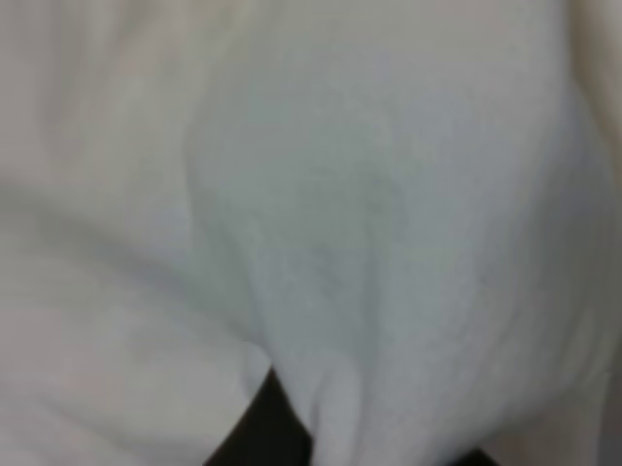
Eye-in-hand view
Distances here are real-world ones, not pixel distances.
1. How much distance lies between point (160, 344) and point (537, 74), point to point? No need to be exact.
roughly 15 centimetres
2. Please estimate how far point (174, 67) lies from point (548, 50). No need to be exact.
roughly 12 centimetres
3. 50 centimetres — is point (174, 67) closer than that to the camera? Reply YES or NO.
YES
